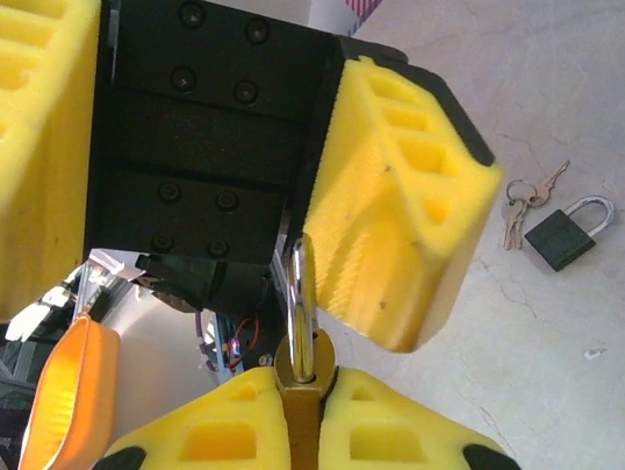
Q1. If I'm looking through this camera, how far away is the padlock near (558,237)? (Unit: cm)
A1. 28.4 centimetres

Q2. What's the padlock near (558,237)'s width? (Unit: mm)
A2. 29 millimetres

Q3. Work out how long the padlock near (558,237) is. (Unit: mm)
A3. 51 millimetres

